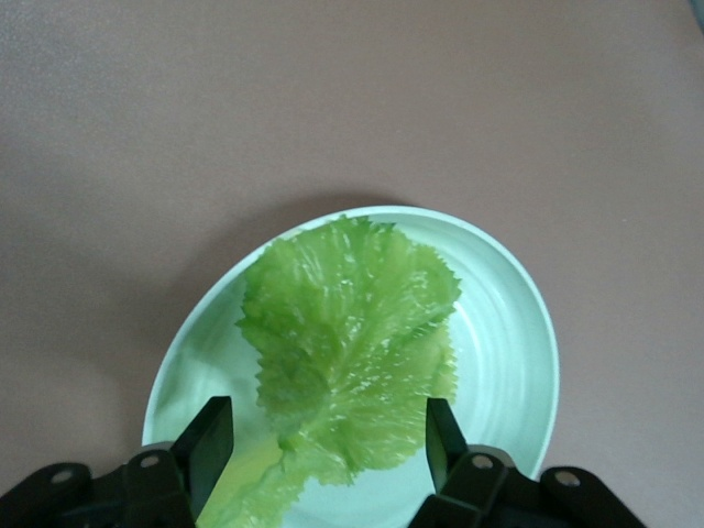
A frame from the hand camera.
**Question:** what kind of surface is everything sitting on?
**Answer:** plain, smooth greyish-brown surface

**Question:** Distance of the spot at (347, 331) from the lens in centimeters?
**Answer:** about 17.4 cm

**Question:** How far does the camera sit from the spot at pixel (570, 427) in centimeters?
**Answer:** about 27.0 cm

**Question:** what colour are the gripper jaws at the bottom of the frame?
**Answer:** The gripper jaws are black.

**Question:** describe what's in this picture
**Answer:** A ruffled green lettuce leaf lies on a round pale mint plate on a plain greyish-brown surface, with two black gripper jaws reaching in from the bottom edge.

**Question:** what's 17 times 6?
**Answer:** 17 times 6 is 102.

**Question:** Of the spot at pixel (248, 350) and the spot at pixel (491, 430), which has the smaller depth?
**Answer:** the spot at pixel (248, 350)

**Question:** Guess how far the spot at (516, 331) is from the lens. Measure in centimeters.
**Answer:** about 21.8 cm

